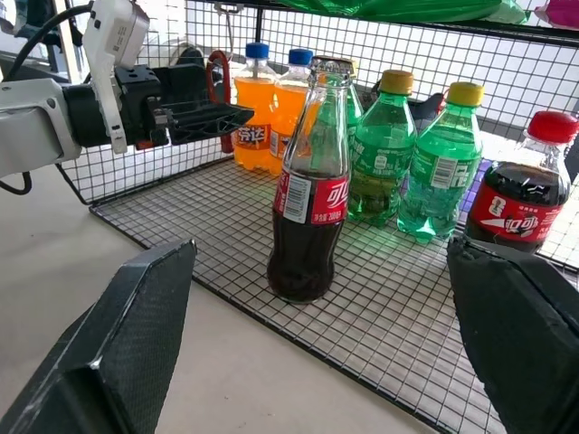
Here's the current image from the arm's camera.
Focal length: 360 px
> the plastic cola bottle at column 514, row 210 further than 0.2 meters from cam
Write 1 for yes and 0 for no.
1
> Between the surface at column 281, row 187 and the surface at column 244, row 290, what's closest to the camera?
the surface at column 281, row 187
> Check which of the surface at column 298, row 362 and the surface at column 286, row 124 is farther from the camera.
the surface at column 286, row 124
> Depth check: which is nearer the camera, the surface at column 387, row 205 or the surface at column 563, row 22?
the surface at column 563, row 22
